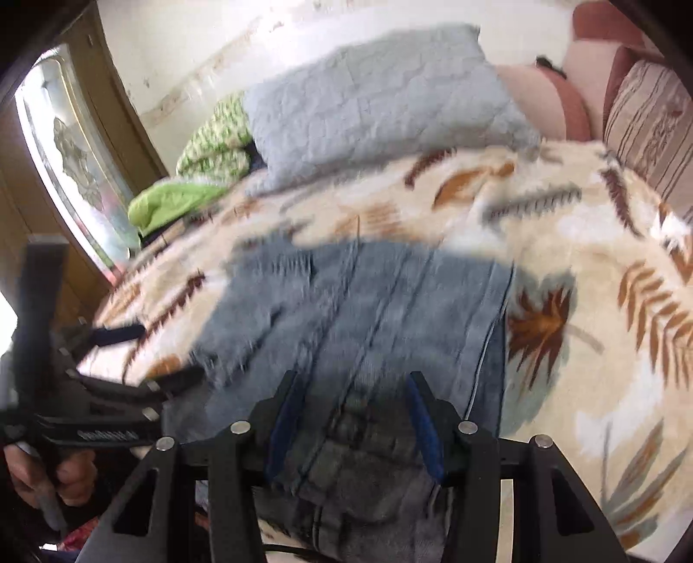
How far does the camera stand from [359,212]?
0.362 m

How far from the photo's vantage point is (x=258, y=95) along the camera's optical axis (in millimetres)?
500

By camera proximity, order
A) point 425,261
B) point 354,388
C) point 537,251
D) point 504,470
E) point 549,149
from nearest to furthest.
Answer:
point 504,470, point 354,388, point 425,261, point 537,251, point 549,149

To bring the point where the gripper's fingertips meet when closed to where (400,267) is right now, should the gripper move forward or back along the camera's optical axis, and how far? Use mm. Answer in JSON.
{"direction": "forward", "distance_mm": 42}

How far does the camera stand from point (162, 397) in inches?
4.59

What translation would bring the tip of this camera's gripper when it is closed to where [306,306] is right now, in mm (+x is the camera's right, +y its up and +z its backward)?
(-32, 36, -53)

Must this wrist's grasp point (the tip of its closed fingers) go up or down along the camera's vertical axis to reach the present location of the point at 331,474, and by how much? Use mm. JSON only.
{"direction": "down", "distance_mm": 41}

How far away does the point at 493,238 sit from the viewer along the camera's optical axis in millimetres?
204

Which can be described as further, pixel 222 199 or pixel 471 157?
pixel 222 199

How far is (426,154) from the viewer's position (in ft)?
1.432

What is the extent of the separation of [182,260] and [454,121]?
23.30 inches

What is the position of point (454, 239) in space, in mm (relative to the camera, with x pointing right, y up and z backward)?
(91, 58, -217)

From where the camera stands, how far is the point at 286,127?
1.584 feet

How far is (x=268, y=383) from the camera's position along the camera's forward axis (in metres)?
0.145

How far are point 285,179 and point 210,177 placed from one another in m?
0.284

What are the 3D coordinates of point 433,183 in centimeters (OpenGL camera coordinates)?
(12.6, 18.5, -36.2)

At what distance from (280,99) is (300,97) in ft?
0.195

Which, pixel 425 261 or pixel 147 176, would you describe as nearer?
pixel 425 261

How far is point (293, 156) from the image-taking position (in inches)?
18.78

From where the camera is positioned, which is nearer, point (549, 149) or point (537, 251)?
point (537, 251)

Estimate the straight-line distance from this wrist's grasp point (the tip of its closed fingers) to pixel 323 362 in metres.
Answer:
0.023

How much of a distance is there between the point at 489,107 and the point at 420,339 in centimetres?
49.2

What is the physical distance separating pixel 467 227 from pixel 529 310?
94mm

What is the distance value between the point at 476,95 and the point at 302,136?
14.36 inches

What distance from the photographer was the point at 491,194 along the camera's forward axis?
267mm

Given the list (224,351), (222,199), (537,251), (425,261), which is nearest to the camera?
(425,261)

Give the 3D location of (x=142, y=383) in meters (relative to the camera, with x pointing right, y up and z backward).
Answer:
(-0.119, -0.045, -0.112)
